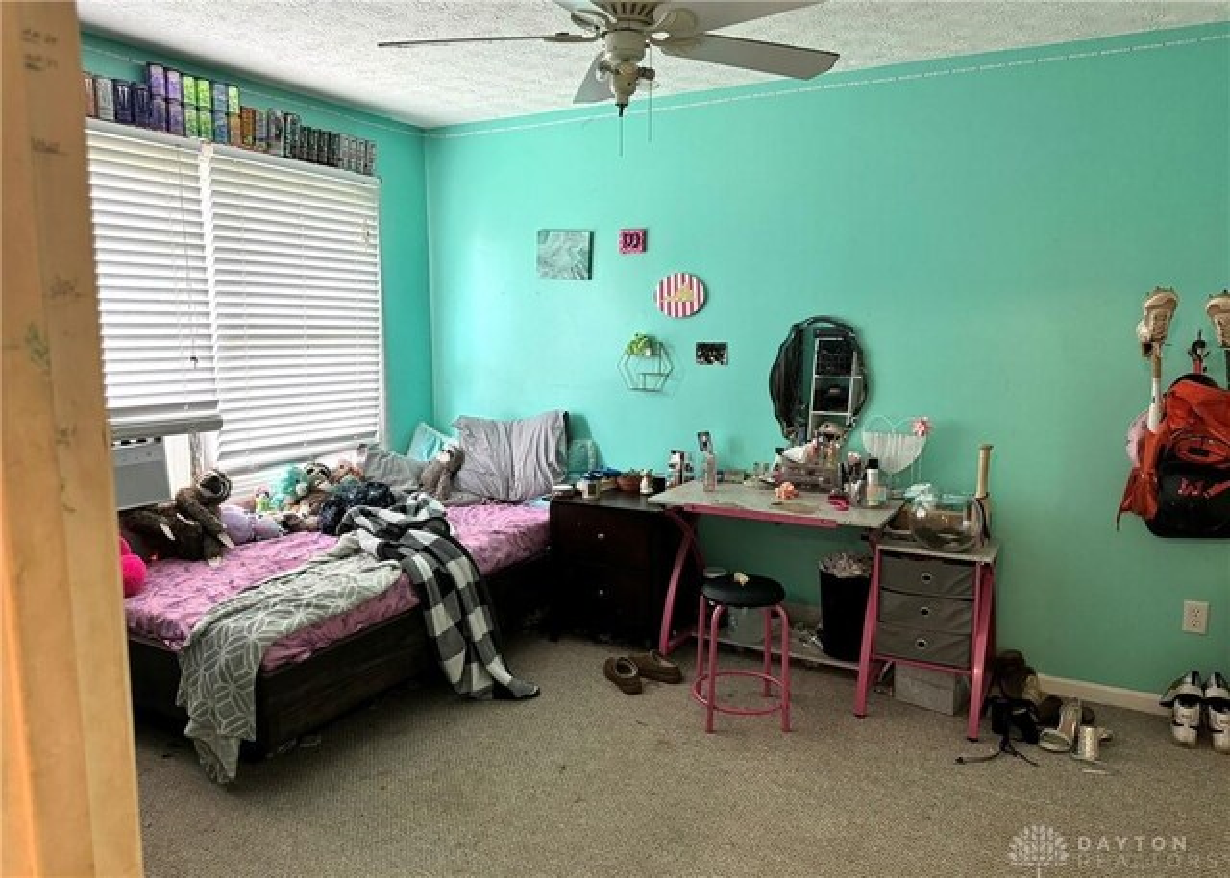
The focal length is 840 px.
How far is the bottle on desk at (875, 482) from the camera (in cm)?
325.4
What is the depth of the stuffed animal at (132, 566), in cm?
291.8
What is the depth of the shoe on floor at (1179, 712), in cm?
289.8
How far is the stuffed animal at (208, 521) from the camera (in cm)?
337.9
